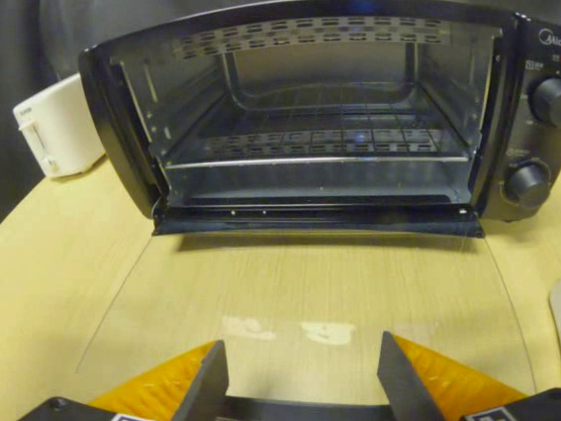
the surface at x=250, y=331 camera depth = 19 centimeters.
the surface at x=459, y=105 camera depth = 22 centimeters.
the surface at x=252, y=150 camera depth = 28 centimeters.
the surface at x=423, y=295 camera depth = 20 centimeters.
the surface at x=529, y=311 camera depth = 17 centimeters.
